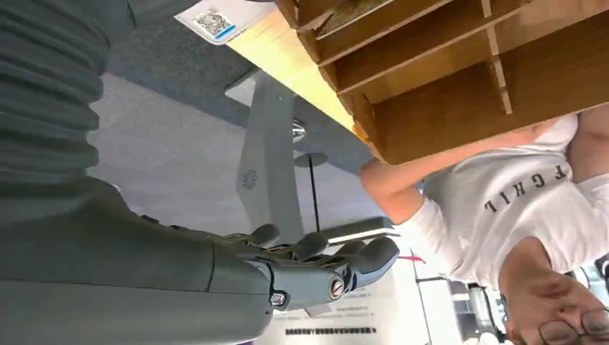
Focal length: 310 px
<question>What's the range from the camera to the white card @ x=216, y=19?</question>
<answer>About 0.24 metres.</answer>
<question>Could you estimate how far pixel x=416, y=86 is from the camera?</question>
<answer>Maybe 0.27 metres.</answer>
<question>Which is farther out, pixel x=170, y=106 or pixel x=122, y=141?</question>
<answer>Pixel x=122, y=141 is the more distant one.</answer>
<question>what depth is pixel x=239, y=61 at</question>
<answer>Roughly 1.42 metres.</answer>
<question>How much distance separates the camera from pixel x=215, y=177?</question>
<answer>Depth: 2.80 metres.</answer>
